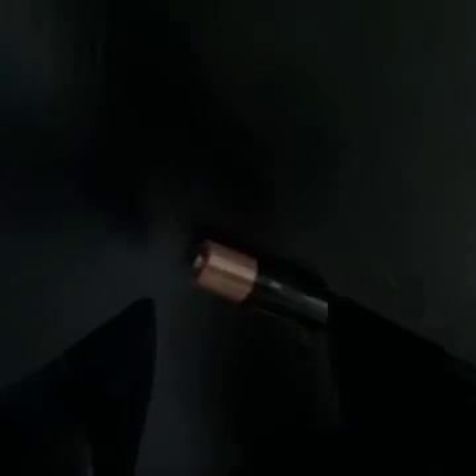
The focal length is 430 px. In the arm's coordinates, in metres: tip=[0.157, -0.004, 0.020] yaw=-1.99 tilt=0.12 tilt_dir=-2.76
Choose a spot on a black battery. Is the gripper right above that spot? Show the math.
Black battery: pixel (258, 282)
Where the gripper would land: (223, 273)
Offset right in the picture ≈ 0.011 m
Offset up in the picture ≈ -0.004 m
Picture right, in the arm's axes = (cos(yaw), sin(yaw)) = (cos(-1.99), sin(-1.99)) = (-0.407, -0.913)
Picture up, in the arm's axes = (-sin(yaw), cos(yaw)) = (0.913, -0.407)
Move = offset right × picture right + offset up × picture up = 0.011 × (-0.407, -0.913) + (-0.004) × (0.913, -0.407) = (-0.008, -0.008) m
Target = tip + move = (0.157, -0.004) + (-0.008, -0.008) = (0.149, -0.012) m
Length of the move = √((-0.008)² + (-0.008)²) = 0.011 m
Lined up (within 0.02 m)? 0.011 < 0.02, so yes
